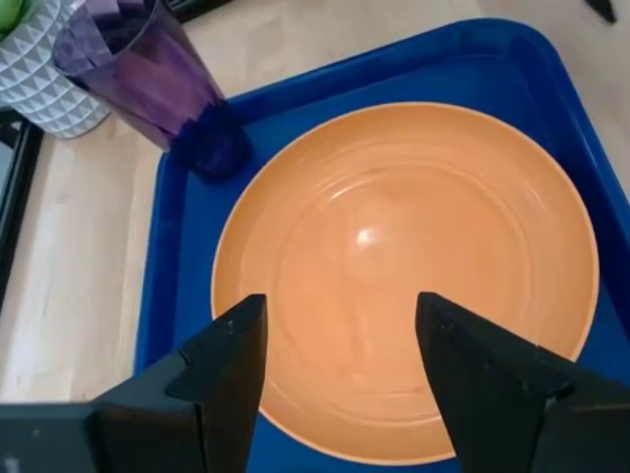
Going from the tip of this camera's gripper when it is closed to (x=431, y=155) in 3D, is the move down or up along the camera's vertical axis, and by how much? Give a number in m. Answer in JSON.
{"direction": "up", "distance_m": 0.079}

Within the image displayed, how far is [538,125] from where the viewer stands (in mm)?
311

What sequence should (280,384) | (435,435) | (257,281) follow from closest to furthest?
(435,435) → (280,384) → (257,281)

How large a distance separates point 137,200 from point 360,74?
25.0cm

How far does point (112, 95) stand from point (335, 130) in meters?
0.16

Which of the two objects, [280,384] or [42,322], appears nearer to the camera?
[280,384]

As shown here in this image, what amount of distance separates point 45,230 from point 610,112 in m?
0.54

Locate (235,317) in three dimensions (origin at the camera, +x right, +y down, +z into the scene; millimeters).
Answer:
(-16, 16, 86)

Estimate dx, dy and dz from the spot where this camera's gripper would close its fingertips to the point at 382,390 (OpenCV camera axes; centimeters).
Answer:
(3.3, 7.7, 15.7)

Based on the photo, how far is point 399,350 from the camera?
0.898 feet

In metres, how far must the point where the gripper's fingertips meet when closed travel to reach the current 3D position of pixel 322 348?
0.19

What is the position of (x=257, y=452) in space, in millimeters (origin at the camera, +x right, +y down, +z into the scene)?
(-39, 146, 285)

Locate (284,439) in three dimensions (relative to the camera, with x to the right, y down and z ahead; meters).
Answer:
(-0.021, 0.136, 0.283)

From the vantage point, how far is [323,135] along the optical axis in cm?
33.8

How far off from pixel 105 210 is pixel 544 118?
41.0cm

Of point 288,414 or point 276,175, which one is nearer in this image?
point 288,414

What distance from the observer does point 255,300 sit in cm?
10.0

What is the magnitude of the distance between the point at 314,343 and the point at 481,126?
18.5 cm

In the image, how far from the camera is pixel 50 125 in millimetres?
491

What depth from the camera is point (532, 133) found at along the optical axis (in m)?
0.31

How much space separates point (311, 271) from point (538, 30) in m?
0.27

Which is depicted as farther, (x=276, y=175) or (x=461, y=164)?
(x=276, y=175)

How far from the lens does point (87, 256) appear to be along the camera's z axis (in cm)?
42.1

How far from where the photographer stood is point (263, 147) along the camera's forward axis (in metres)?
0.40

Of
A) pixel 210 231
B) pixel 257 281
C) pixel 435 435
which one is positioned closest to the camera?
pixel 435 435

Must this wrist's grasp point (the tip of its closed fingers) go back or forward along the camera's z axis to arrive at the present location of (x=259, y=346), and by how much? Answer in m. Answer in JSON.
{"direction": "back", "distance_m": 0.023}

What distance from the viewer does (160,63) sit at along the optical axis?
0.29 meters
